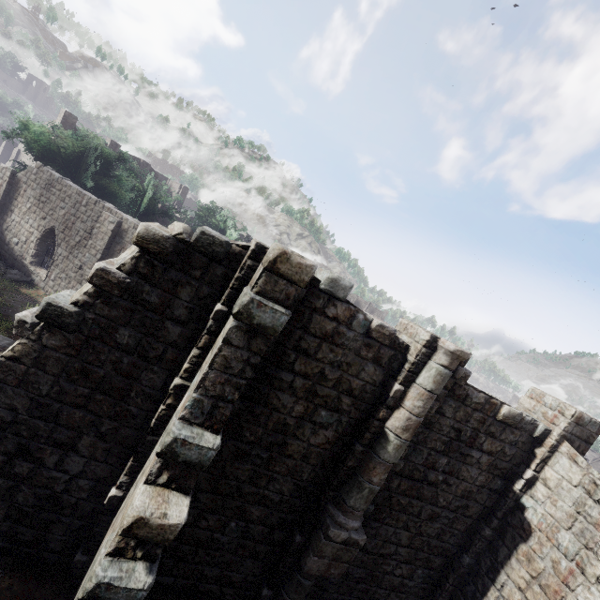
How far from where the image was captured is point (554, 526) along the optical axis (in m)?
7.32

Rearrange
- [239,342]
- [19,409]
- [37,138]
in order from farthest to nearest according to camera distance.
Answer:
1. [37,138]
2. [19,409]
3. [239,342]

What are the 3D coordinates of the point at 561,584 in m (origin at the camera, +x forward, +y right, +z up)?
(6.76, 5.88, -6.41)

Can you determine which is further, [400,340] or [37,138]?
[37,138]

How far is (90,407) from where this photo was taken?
5852 millimetres

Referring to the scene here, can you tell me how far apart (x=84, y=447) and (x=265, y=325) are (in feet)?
15.2

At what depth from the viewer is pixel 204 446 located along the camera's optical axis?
4.75 metres

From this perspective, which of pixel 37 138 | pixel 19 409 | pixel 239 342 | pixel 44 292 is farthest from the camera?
pixel 37 138

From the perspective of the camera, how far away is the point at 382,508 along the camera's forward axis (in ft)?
25.5

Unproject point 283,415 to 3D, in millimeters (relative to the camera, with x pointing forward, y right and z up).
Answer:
(6695, -366, -2584)

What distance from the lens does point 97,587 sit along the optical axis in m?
4.11

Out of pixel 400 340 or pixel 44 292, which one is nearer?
pixel 400 340

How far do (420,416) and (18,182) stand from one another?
87.9ft

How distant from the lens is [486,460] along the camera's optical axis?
8.05m

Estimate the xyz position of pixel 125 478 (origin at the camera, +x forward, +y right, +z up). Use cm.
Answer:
(599, -349, -357)

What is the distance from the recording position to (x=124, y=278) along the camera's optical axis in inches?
212

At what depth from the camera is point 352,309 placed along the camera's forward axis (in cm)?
647

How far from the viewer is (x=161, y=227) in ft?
18.9

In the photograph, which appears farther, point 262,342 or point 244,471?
point 244,471

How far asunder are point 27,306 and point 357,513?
18.0m

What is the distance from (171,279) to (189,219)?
39.8m

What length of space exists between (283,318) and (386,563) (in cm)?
808

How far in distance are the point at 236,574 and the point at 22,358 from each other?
693 centimetres
